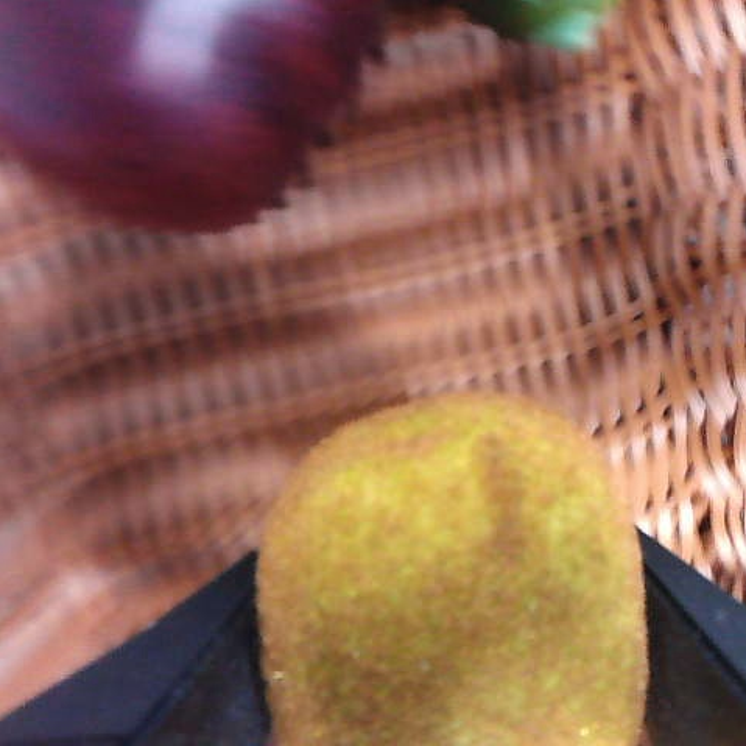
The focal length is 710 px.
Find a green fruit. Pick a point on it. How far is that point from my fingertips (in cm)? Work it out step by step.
Where the fingertips would meet: at (464, 542), depth: about 12.3 cm
Green fruit: at (452, 589), depth: about 8.2 cm
Forward = object depth - fingertip depth = 8.2 - 12.3 = -4.1 cm
Right of the fingertips: about -0.2 cm
Down from the fingertips: about -0.5 cm
Total distance = sqrt(forward^2 + right^2 + down^2) = sqrt((-4.1)^2 + (-0.2)^2 + (-0.5)^2) = 4.1 cm
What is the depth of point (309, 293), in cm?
13.7
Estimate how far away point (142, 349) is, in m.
0.136
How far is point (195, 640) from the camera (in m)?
0.085
